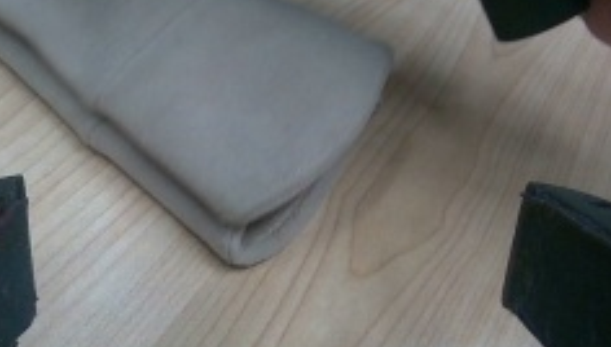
Question: How far is the cuff seen at (x=239, y=125) from where the picture was taken?
Answer: 14.3 cm

Question: Is the surface at (x=330, y=50) less than 9 cm away from where the picture was taken? Yes or no?
Answer: No

Question: The surface at (x=257, y=104) vs the surface at (x=156, y=337): is the first one farther from the camera? Yes or no?
Answer: Yes

Question: Find the distance between the surface at (x=223, y=24) and the camera.
Answer: 15.4 cm

Question: Along the viewing direction, how far away is the surface at (x=500, y=169)?
Answer: 18.7 cm

Question: What is the distance between the camera and the surface at (x=34, y=324)?
Answer: 11.7 cm

Question: How far from the surface at (x=330, y=50) is the cuff seen at (x=239, y=125)?
Answer: 3.3 cm

Question: Please verify whether the lens is less than 7.5 cm from the surface at (x=42, y=239). Yes or no?
Answer: No

